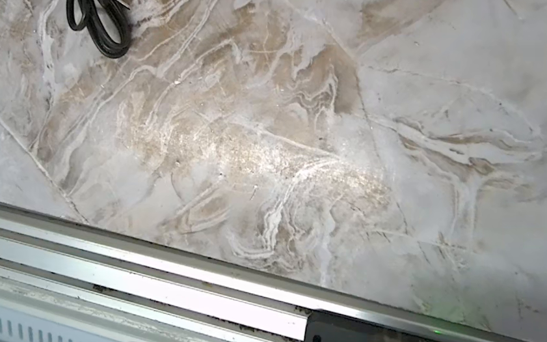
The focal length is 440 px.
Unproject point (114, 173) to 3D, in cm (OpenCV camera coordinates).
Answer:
(-12.8, 0.1, 35.0)

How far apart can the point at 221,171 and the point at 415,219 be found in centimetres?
14.2

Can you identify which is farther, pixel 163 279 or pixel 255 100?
pixel 163 279

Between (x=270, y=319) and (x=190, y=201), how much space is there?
4.34 inches

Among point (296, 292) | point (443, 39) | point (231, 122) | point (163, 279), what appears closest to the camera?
point (443, 39)

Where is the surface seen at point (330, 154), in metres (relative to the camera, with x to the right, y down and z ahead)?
(0.039, -0.012, 0.307)

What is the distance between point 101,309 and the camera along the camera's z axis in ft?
1.32

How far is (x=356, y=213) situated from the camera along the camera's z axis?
0.32 meters

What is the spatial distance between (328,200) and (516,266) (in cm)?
13.1

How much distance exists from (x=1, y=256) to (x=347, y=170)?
325 mm

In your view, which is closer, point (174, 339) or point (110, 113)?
point (110, 113)

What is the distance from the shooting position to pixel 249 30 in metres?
0.29

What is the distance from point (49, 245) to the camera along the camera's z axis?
39.5 centimetres

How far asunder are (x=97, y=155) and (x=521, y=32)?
0.31 m

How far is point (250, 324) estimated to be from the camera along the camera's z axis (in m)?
0.37

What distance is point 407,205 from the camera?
30.9 cm

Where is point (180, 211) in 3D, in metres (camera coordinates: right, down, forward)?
(-0.074, 0.028, 0.350)

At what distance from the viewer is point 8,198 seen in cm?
38.3

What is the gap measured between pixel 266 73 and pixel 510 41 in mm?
151

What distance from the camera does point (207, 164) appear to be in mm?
330

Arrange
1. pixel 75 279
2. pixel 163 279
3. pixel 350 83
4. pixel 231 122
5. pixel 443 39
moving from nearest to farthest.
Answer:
1. pixel 443 39
2. pixel 350 83
3. pixel 231 122
4. pixel 163 279
5. pixel 75 279

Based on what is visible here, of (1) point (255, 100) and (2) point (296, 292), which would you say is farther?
(2) point (296, 292)

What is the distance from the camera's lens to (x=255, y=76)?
29.8cm
